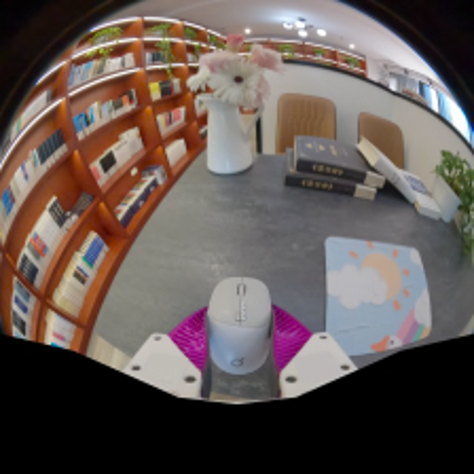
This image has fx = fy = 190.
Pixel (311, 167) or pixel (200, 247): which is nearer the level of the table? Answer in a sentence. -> It's pixel (200, 247).
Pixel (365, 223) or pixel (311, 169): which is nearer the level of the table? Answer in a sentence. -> It's pixel (365, 223).
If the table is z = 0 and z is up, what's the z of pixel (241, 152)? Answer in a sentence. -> It's 5.0 cm up.
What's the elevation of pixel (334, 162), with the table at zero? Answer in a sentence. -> It's 6.4 cm up.
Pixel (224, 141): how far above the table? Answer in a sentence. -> It's 8.7 cm up.
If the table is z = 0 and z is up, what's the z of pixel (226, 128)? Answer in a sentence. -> It's 12.0 cm up.
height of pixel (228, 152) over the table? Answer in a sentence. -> Its height is 5.8 cm.
